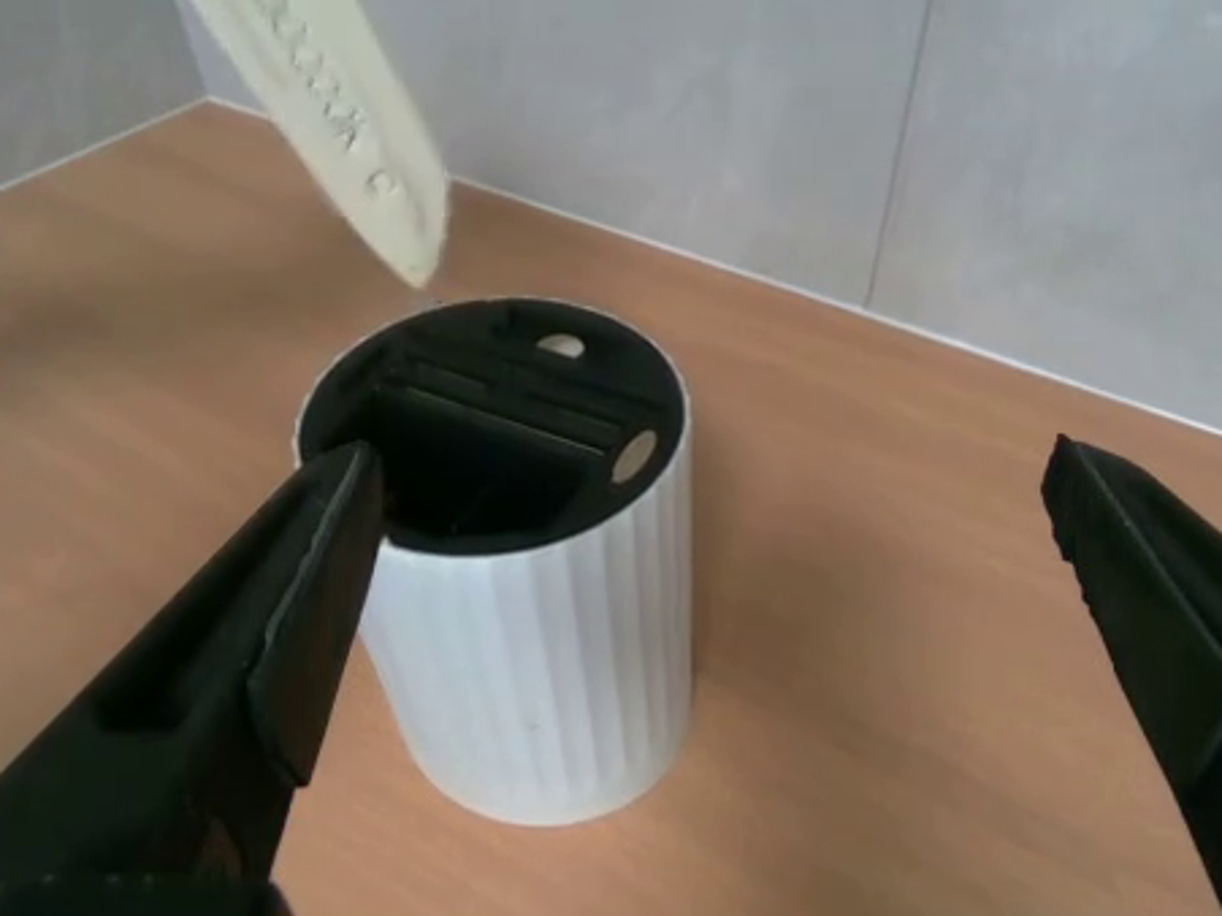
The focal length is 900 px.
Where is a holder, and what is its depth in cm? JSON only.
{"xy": [529, 638], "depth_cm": 31.1}
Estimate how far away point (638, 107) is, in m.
0.702
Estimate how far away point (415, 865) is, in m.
0.404
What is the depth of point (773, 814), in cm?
42.4
